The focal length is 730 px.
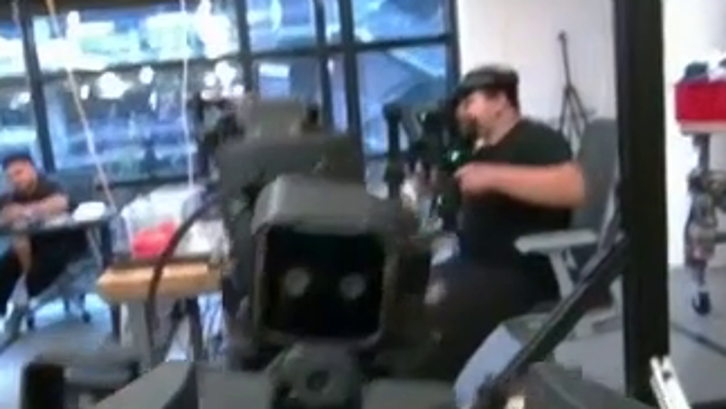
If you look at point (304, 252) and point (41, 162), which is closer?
point (304, 252)

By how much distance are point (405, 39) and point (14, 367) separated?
2893mm

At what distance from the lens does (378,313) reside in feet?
0.819

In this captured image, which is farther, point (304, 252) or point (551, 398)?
point (304, 252)

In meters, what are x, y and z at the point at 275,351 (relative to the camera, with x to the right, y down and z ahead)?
(-0.031, 0.052, 0.250)

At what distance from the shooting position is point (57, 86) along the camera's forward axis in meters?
4.129

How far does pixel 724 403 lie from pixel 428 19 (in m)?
3.833

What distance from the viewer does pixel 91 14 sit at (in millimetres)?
4117

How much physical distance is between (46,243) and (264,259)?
14.206 ft

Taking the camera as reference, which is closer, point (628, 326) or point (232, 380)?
point (232, 380)

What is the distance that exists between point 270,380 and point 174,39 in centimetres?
420.1

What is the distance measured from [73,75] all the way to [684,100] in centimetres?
317.0

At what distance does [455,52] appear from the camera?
4415 mm

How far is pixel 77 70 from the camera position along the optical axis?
162.62 inches

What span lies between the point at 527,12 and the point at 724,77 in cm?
143.3

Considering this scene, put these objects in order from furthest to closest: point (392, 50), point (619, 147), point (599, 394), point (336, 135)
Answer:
point (392, 50)
point (619, 147)
point (336, 135)
point (599, 394)

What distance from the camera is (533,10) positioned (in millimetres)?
4345

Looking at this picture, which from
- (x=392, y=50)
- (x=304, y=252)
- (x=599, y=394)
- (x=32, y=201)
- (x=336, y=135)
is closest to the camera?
(x=599, y=394)

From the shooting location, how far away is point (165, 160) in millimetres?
4211

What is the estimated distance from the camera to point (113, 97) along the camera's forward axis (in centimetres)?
416.2

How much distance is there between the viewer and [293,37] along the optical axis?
4.140 meters

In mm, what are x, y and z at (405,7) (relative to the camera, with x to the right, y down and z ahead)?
(235, -1135, 4394)

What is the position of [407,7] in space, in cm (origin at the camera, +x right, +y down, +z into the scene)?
(24.8, -113.5, 439.5)
